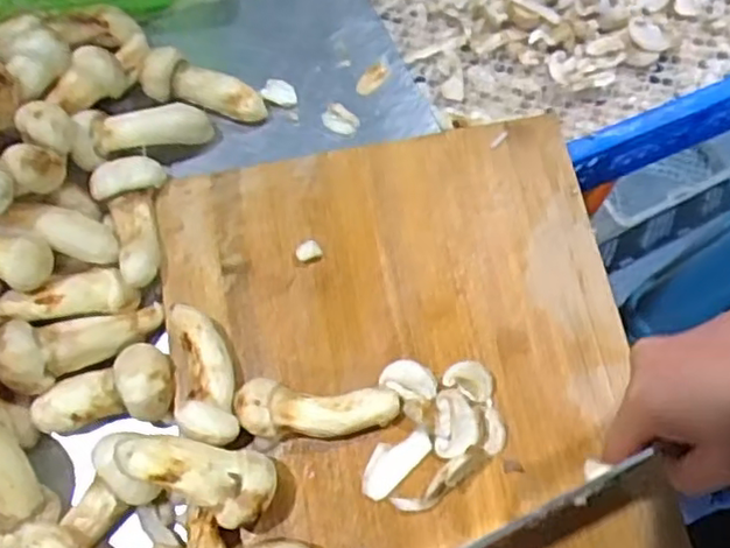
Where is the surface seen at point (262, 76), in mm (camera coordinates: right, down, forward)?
(-73, -142, 544)

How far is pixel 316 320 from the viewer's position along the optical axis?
0.471 m

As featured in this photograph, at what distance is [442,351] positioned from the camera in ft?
1.524

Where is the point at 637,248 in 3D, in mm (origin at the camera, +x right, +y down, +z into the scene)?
(489, -45, 1362)

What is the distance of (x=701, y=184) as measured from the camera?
1.200 metres

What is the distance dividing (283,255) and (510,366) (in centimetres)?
15.8

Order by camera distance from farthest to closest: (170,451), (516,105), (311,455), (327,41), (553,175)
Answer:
(516,105) → (327,41) → (553,175) → (311,455) → (170,451)

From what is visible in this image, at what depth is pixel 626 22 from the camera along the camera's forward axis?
70.6cm

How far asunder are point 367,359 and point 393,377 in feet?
0.075

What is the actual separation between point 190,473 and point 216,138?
240 mm

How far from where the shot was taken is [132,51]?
0.543 metres

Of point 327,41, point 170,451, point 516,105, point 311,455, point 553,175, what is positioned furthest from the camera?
point 516,105

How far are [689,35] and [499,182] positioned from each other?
13.28 inches

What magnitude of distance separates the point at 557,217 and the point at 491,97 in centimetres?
24.7

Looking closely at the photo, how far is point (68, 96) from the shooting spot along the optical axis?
0.493 metres

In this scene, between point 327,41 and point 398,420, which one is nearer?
point 398,420

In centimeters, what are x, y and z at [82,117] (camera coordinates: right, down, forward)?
(-18.7, -10.4, 50.0)

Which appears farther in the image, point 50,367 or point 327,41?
point 327,41

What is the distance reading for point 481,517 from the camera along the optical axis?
43.9cm

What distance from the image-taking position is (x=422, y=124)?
21.55 inches

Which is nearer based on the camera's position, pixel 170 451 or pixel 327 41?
pixel 170 451

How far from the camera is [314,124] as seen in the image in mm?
540

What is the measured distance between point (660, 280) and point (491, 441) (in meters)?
0.707
